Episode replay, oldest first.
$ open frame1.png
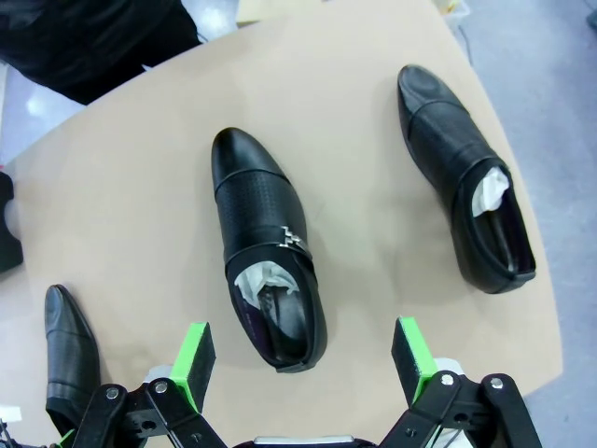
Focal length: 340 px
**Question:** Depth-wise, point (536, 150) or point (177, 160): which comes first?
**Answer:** Point (177, 160).

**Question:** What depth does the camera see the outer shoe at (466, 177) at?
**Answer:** 27.8 cm.

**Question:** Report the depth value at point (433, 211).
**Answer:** 36.9 cm.

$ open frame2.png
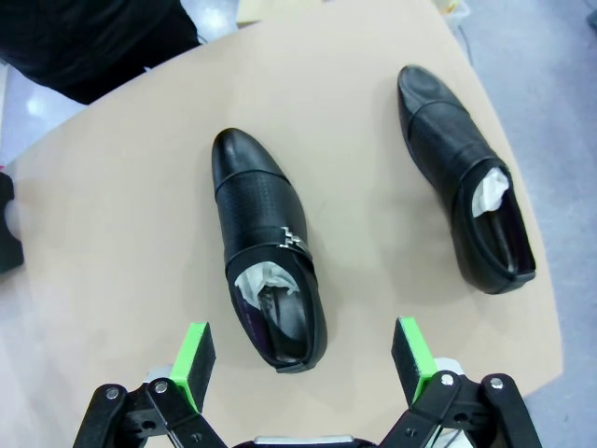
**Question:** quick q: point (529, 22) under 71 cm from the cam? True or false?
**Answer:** False.

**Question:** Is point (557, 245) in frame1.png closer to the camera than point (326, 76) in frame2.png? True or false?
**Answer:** False.

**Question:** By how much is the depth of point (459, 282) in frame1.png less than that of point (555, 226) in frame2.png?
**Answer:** 82.1 cm.

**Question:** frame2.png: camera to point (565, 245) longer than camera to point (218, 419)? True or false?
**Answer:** True.

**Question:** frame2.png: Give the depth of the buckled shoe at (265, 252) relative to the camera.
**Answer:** 29.5 cm.

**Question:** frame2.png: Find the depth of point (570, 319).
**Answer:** 113.6 cm.

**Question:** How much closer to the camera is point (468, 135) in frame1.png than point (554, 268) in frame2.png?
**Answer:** 86.7 cm.

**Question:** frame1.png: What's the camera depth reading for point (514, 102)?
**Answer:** 123.2 cm.

